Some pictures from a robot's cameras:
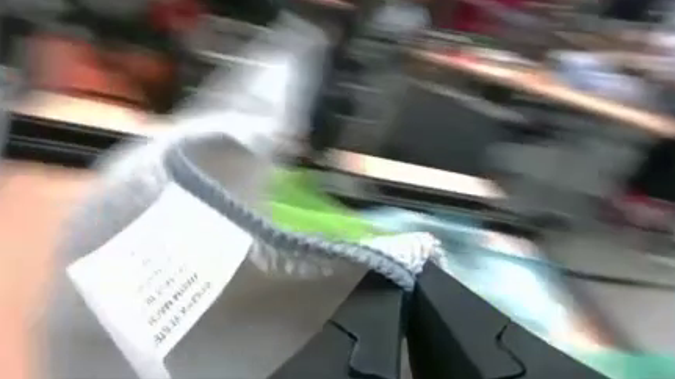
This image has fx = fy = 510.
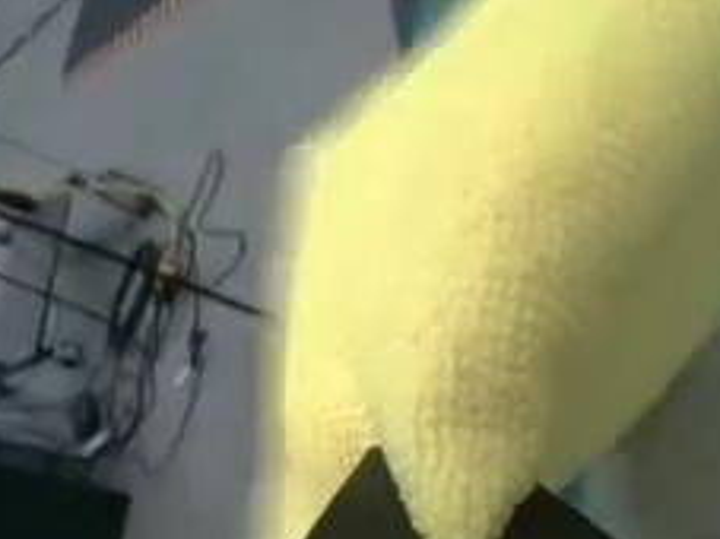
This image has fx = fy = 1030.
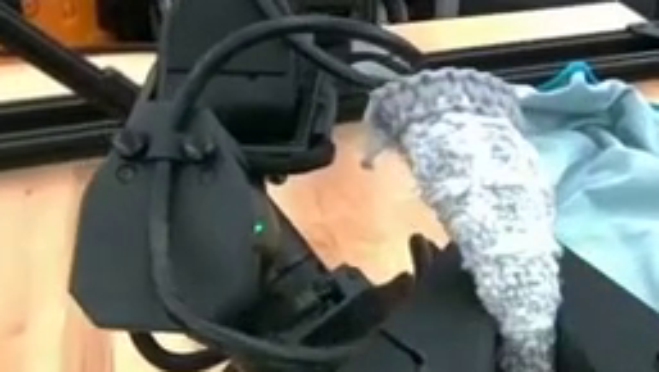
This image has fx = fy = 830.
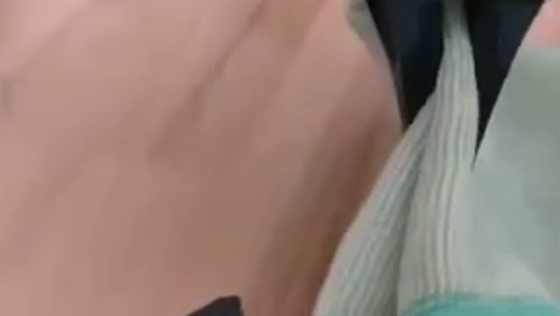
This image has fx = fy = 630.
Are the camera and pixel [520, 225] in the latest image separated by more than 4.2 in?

Yes

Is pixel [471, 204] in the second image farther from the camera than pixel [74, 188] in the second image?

No

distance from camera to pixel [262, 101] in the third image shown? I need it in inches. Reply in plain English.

13.5 in from the camera.

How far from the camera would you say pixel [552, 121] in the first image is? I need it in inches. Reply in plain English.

127.2 in.

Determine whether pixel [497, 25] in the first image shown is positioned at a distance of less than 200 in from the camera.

Yes

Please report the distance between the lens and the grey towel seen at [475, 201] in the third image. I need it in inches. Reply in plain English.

Roughly 3.6 in from the viewpoint.

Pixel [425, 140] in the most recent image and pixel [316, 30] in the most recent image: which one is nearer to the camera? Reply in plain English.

Looks like pixel [425, 140] in the most recent image.

